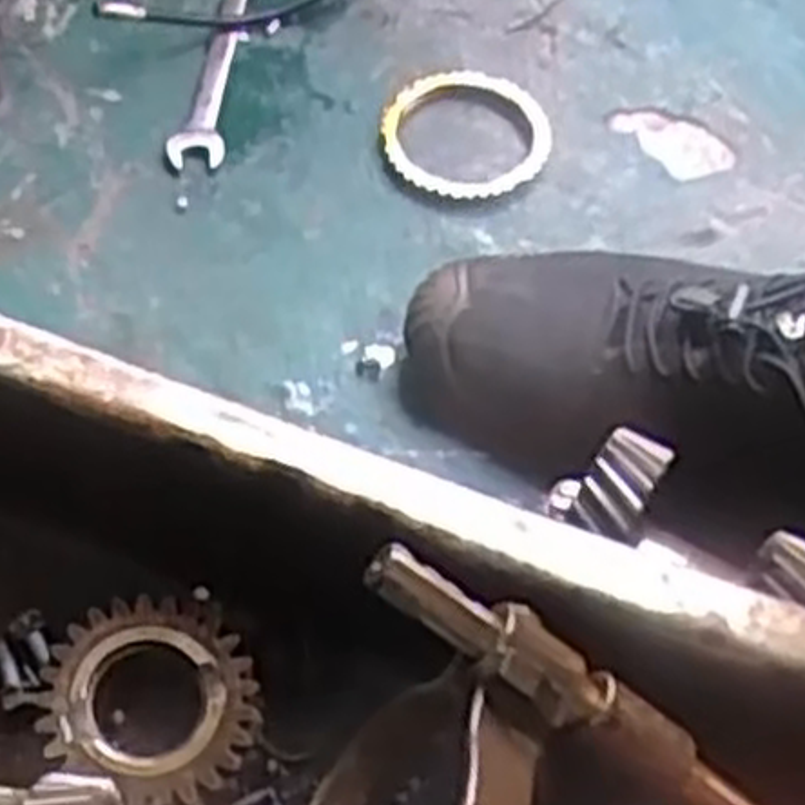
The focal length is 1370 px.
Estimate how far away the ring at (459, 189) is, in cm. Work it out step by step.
Edges: (378, 137), (553, 137)
Physical span ≈ 8.4 cm
Span in pixels = 553 - 378 = 175 px
Distance from the camera = focal length · physical span / span in pixels = 1370 · 8.4 / 175 = 65.8 cm
